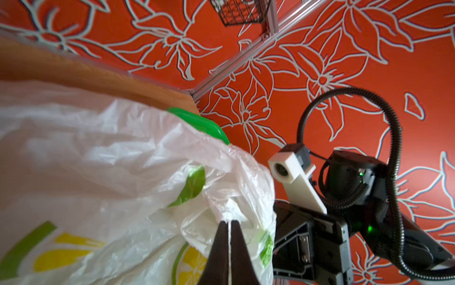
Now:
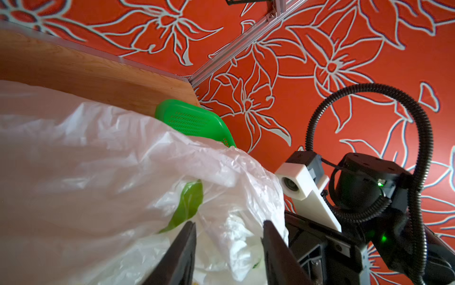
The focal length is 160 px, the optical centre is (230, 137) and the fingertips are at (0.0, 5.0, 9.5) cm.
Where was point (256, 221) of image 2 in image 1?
[249, 205]
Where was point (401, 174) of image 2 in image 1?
[378, 165]
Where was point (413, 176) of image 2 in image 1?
[388, 165]
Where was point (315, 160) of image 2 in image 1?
[303, 149]
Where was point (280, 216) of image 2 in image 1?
[268, 200]
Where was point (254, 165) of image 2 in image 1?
[248, 158]
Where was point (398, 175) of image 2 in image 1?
[375, 165]
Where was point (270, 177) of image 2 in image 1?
[262, 169]
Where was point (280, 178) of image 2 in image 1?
[272, 166]
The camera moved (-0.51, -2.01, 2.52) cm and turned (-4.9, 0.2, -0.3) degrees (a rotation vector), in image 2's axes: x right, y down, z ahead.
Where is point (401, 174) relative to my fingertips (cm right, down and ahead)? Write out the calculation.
Match in image 1: (378, 165)
Lens distortion: small
Without the rotation = (378, 165) rotated by (4.9, -0.2, 0.3) degrees = (375, 152)
Parallax in x = 375 − 401 = -26 px
Pixels from centre = 375 − 230 = 145 px
Depth = (focal length × move right − pixels from centre × move ahead) ÷ parallax = (160 × (-0.51) − 145 × 2.52) ÷ (-26) = (-81.6 − 365.4) ÷ (-26) = -447 ÷ (-26) = 17.2 cm
Right of the camera ≈ 18.5 cm
Down from the camera ≈ 3.7 cm
From the fingertips = (right, down, depth) − fingertips = (18.5, 3.7, 17.2) − (0.0, 5.0, 9.5) = (18.5, -1.3, 7.7) cm
Between the fingers? no
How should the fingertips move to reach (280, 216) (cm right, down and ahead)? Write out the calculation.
Match in image 1: (268, 200)
Lens distortion: small
Without the rotation = (268, 200) rotated by (4.9, -0.2, 0.3) degrees = (266, 185)
Parallax in y = 185 − 216 = -31 px
Pixels from centre = 185 − 137 = 48 px
Depth = (focal length × move down − pixels from centre × move ahead) ÷ parallax = (160 × (-2.01) − 48 × 2.52) ÷ (-31) = (-321.6 − 120.96) ÷ (-31) = -442.56 ÷ (-31) = 14.3 cm
Right of the camera ≈ 4.5 cm
Down from the camera ≈ 6.6 cm
From the fingertips = (right, down, depth) − fingertips = (4.5, 6.6, 14.3) − (0.0, 5.0, 9.5) = (4.5, 1.6, 4.8) cm
Between the fingers? no
